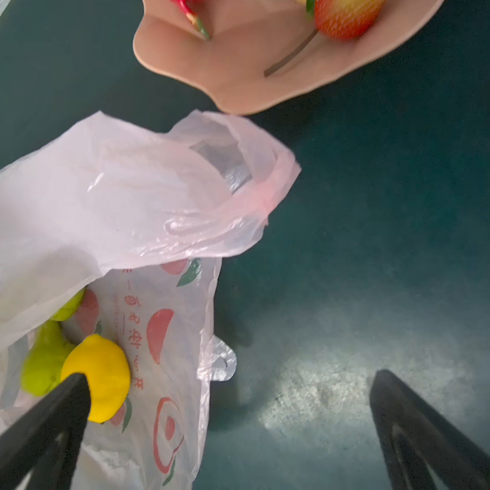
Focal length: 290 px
Query: If the photo were flipped upside down, which of the strawberry @ column 348, row 4 or the yellow lemon would end up nearer the bottom edge?
Result: The strawberry
Query: Suppose a gust pushed the yellow lemon leftward in the camera's view. Would that bring it nearer to the strawberry @ column 348, row 4 side to side?
Result: No
Query: If the arm is centered on the strawberry @ column 348, row 4 and needs to be centered on the green pear, does it move right or left in the camera view?
Result: Left
Query: Suppose a laser rangefinder on the camera measures both. Which reflection returns sooner, the green pear or the strawberry @ column 348, row 4?
Result: The strawberry
Query: Suppose you list the objects from nearest to farthest relative to the camera. Is the yellow lemon listed later than the strawberry @ column 348, row 4?
Result: Yes
Query: Using screen coordinates where y increases downward, is the dy needed to move a cursor from the yellow lemon to the strawberry @ column 348, row 4 negative or positive?
Result: Negative
